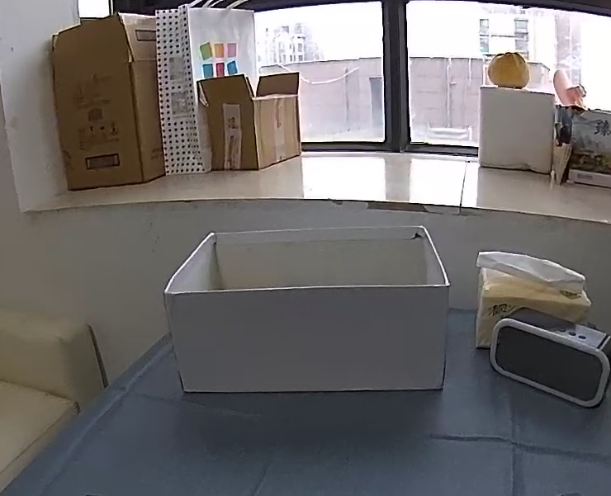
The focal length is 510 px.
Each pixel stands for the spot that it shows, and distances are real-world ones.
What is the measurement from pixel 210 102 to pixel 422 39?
54.8 centimetres

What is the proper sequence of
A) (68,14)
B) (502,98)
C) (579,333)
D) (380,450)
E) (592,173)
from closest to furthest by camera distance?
(380,450)
(579,333)
(592,173)
(502,98)
(68,14)

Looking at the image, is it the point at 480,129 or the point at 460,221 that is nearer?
the point at 460,221

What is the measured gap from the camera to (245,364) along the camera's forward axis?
51.8 cm

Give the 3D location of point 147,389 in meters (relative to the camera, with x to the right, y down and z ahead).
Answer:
(-0.183, 0.156, 0.548)

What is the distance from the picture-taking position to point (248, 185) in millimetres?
949

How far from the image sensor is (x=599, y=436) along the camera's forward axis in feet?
1.337

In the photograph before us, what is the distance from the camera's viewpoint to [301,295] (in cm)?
48.8

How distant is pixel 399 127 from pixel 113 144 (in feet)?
2.264

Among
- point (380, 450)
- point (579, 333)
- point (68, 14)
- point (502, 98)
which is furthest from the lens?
point (68, 14)

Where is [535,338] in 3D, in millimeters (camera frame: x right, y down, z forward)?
(241, 88, 488)

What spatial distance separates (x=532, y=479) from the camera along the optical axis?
0.370 metres

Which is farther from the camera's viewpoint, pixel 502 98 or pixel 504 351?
pixel 502 98

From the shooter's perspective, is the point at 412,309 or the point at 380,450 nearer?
the point at 380,450

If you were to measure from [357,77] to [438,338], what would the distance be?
96.4cm

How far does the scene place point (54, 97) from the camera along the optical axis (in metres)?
1.080

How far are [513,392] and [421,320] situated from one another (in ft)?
0.442

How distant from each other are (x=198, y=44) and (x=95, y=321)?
65.9 cm

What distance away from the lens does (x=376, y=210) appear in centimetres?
77.5

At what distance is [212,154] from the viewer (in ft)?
3.742

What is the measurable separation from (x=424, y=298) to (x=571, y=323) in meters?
0.175

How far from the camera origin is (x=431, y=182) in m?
0.900

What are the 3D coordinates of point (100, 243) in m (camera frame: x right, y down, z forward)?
(-0.409, -0.023, 0.964)
